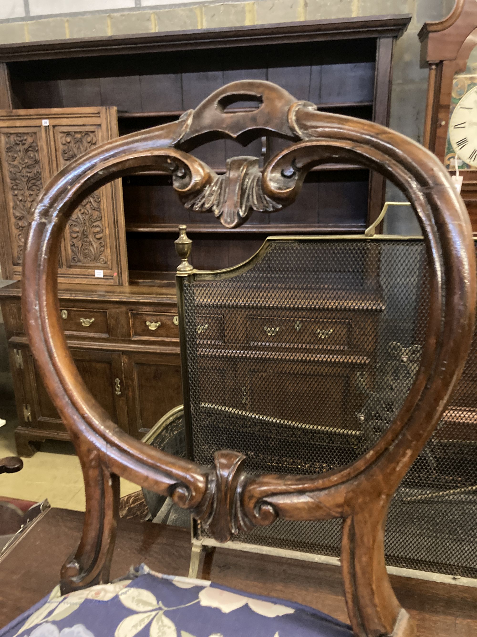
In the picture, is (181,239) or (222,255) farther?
(222,255)

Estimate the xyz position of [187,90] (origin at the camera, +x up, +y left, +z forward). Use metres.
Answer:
(1.16, 0.26, 2.31)

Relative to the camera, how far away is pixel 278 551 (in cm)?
76

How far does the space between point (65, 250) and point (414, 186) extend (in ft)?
6.94

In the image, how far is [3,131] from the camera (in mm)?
2109

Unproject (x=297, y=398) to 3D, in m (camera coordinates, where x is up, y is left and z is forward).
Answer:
(-0.16, -0.11, 0.88)

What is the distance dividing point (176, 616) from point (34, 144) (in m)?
2.17

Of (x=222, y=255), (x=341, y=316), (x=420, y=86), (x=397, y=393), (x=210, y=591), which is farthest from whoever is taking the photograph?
(x=222, y=255)

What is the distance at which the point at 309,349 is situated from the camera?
0.99 meters

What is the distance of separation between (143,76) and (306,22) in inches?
37.4

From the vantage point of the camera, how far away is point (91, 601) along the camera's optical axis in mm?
457

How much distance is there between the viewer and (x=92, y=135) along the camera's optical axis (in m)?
2.02

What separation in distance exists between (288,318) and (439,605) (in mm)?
532

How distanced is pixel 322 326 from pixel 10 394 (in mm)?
2611

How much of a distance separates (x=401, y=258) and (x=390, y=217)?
1.60m

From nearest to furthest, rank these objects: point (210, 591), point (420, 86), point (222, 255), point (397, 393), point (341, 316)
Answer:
point (210, 591), point (397, 393), point (341, 316), point (420, 86), point (222, 255)

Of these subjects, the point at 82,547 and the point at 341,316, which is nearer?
the point at 82,547

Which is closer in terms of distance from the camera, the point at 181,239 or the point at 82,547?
the point at 82,547

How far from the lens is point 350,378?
0.90 metres

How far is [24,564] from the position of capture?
0.71 metres

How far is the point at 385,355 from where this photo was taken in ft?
2.72

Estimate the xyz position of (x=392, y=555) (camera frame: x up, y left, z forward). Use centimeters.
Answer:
(-43, -28, 82)

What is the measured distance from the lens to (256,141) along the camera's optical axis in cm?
223
